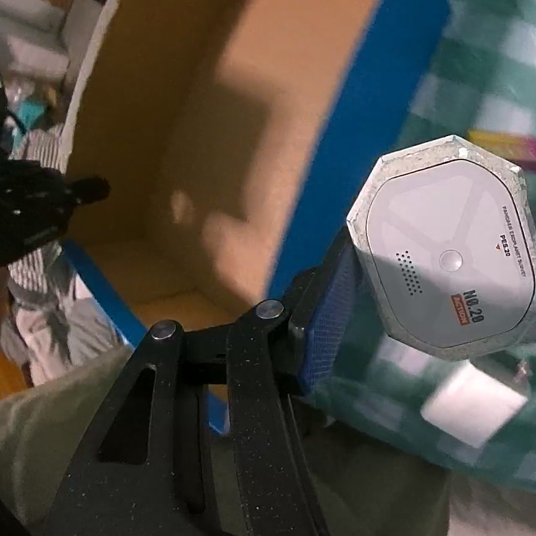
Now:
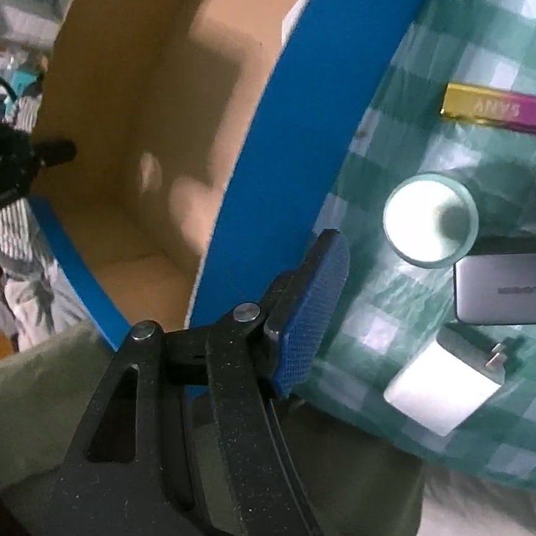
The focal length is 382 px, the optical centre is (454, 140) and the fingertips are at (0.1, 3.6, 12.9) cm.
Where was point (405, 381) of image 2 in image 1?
[440, 399]
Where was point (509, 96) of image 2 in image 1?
[526, 141]
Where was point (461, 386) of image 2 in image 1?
[491, 401]
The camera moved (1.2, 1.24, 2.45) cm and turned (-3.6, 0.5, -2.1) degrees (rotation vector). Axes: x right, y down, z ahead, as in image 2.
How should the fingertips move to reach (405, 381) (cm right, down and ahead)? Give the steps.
Same point in image 1: (440, 399)
Lens distortion: too large to triangulate
Depth ≈ 19.1 cm
Right of the camera ≈ -2.9 cm
Down from the camera ≈ 14.1 cm
Offset = (right, down, depth) - fingertips = (-2.9, 14.1, 19.1) - (0.1, 3.6, 12.9) = (-3.0, 10.5, 6.2) cm
Between the fingers? no
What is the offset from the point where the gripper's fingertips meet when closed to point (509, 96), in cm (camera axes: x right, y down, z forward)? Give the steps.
Same point in image 1: (526, 141)
Lens distortion: small
With the camera's turn undone = (526, 141) rotated by (3.6, -0.5, 2.1) degrees = (523, 120)
Parallax in y = 120 - 96 = 24 px
Pixels from centre = 120 - 140 = -20 px
Depth = (focal length * move down - pixels from centre * move ahead) / parallax = (382 * 1.24 - (-20) * 2.45) / 24 = (473.68 - (-49)) / 24 = 522.68 / 24 = 21.8 cm
Right of the camera = (x - centre x) * depth / focal length = (509 - 454) * 21.8 / 382 = 3.1 cm
Down from the camera = (y - centre y) * depth / focal length = (96 - 140) * 21.8 / 382 = -2.5 cm
Offset = (right, down, depth) - fingertips = (3.1, -2.5, 21.8) - (0.1, 3.6, 12.9) = (3.0, -6.1, 8.9) cm
Between the fingers? no
